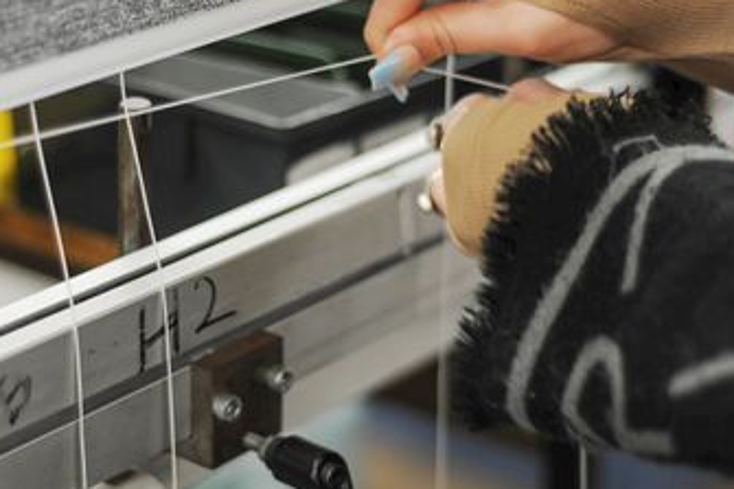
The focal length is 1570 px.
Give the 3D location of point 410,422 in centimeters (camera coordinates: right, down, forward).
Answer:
(5, 21, 183)

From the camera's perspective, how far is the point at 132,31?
59 cm

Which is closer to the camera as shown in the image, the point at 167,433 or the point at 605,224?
the point at 605,224

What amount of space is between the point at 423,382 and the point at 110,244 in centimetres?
102

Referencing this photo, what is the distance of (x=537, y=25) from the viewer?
2.38 feet

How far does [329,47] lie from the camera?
95 cm

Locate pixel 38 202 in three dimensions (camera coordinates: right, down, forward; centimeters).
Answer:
(-22, -3, 104)

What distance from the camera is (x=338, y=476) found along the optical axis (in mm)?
695

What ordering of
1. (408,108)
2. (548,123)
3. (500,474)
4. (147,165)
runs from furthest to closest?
1. (500,474)
2. (408,108)
3. (147,165)
4. (548,123)

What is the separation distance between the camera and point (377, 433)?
5.98 feet

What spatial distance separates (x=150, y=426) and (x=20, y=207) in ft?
1.39

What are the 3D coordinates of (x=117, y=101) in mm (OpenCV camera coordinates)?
(-123, -70, 767)

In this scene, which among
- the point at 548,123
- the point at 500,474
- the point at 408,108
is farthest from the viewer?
the point at 500,474

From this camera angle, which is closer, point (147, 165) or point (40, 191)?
point (147, 165)

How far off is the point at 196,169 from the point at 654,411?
0.37 metres

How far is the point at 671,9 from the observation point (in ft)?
2.39

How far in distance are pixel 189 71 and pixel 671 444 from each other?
0.44 meters

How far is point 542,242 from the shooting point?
60 centimetres

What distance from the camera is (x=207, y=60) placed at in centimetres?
90

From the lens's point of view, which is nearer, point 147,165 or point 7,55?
point 7,55

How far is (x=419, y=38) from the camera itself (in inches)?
27.8

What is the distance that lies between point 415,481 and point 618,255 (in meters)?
1.24

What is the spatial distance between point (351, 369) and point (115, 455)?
0.64ft
